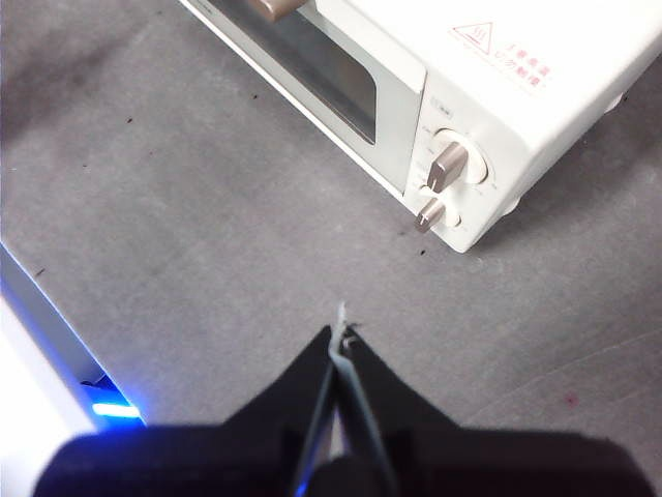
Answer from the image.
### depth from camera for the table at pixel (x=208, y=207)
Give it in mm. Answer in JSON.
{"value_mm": 411}

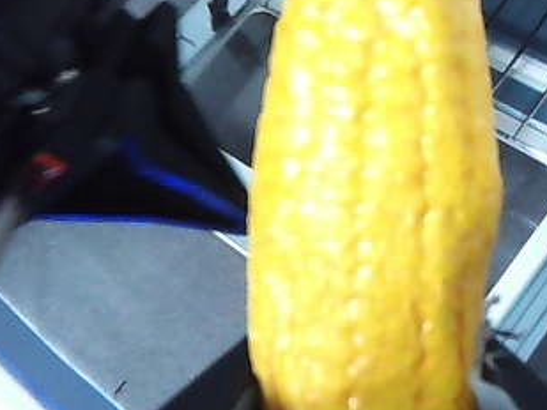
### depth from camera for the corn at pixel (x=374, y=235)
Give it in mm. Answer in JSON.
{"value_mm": 96}

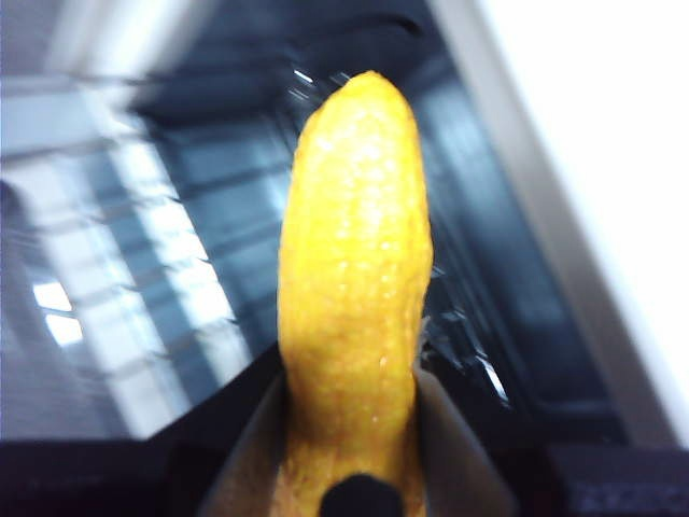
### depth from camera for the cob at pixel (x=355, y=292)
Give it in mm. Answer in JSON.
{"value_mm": 97}

